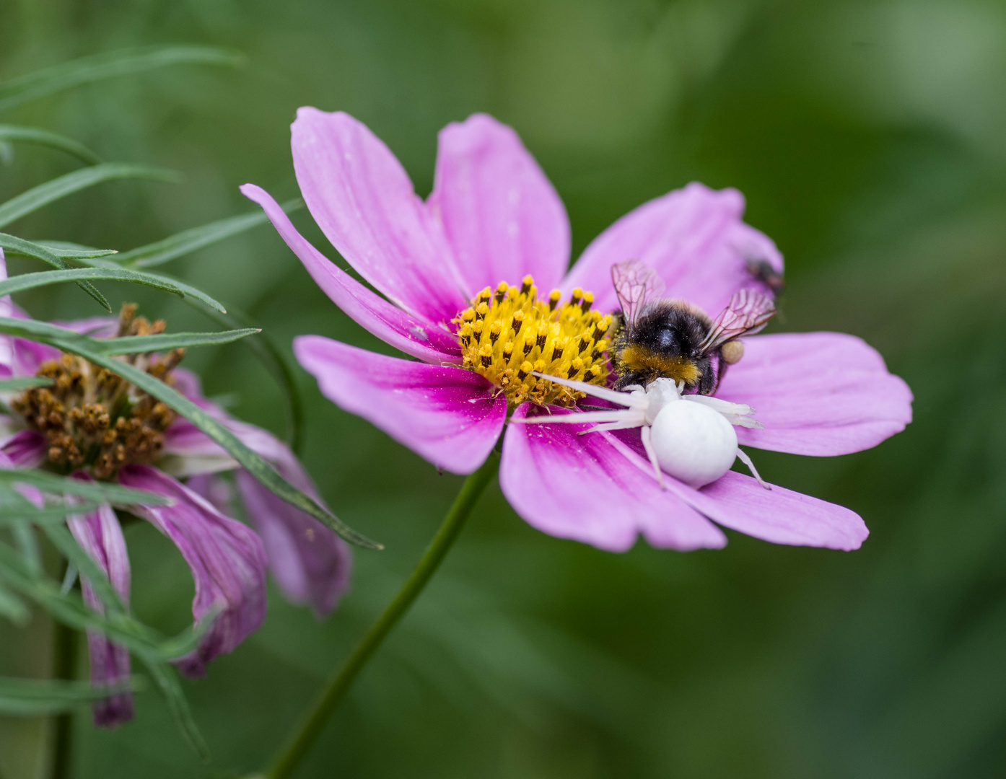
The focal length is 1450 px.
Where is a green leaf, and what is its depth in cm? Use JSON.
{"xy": [196, 238], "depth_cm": 12.3}
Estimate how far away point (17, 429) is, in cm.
12.5
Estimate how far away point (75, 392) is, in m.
0.128
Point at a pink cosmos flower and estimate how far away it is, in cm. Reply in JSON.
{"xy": [494, 339], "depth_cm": 13.9}
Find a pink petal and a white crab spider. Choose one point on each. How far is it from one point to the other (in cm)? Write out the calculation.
Pink petal: pixel (117, 570), depth ≈ 11.5 cm
White crab spider: pixel (670, 427), depth ≈ 12.3 cm
Offset in the image plane ≈ 4.6 cm
Depth offset = 12.3 − 11.5 = 0.8 cm
Distance = √(offset in the image plane² + depth offset²) = √(4.6² + 0.8²) = 4.7 cm
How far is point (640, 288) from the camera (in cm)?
14.6
